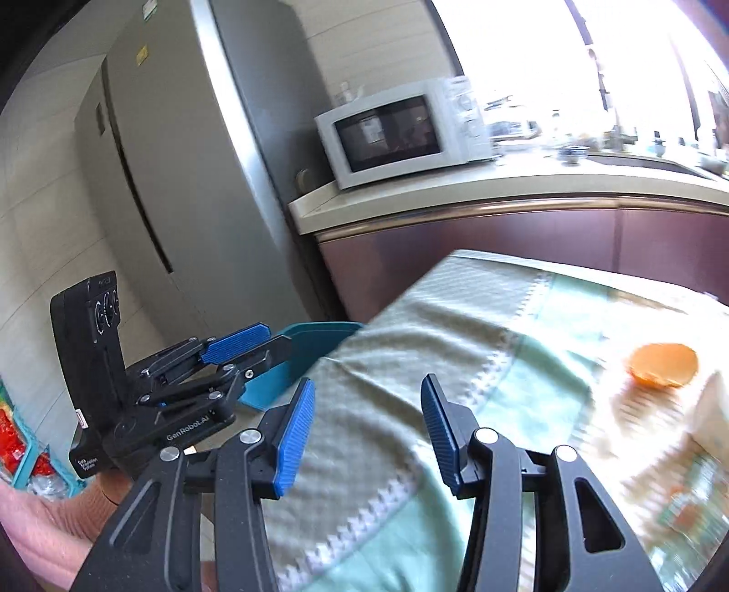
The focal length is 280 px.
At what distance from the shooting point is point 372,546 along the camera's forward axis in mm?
135

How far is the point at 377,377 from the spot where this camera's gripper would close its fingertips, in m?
0.13

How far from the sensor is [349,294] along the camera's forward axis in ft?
2.45

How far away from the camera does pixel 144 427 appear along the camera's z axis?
100 mm

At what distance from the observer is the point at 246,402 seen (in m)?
0.38

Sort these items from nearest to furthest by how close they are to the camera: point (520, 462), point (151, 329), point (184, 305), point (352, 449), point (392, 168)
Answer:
point (520, 462)
point (352, 449)
point (392, 168)
point (184, 305)
point (151, 329)

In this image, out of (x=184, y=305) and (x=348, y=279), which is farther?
(x=184, y=305)

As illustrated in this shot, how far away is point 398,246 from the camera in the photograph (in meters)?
0.61

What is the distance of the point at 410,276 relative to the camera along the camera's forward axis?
653 mm

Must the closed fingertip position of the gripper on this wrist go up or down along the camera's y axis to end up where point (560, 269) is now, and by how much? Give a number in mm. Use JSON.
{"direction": "up", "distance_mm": 95}

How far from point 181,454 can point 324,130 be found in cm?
82.9

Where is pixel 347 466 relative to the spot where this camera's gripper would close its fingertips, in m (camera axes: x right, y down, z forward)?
(-0.015, 0.080, 0.064)

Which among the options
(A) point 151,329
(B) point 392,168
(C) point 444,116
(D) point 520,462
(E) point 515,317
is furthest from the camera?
(A) point 151,329

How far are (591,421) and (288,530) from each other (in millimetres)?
237

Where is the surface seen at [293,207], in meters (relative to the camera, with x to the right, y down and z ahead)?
(-0.178, -0.259, 0.628)

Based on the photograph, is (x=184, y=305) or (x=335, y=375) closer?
(x=335, y=375)

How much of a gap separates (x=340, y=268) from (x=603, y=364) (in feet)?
2.00

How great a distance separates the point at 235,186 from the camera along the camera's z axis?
1.736 feet

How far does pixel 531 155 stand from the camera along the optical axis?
2.062 feet

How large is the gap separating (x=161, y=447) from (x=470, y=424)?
0.14 metres

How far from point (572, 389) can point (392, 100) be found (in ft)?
2.39

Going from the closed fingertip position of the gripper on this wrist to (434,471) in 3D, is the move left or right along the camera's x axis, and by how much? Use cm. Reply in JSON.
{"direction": "right", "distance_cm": 4.5}

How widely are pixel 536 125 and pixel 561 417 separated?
3.252ft

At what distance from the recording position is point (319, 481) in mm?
187

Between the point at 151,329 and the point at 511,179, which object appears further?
the point at 151,329

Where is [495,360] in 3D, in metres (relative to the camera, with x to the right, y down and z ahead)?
(0.115, 0.041, 0.231)

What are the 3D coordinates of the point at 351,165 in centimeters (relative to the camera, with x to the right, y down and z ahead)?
(-4.2, -42.7, 72.2)
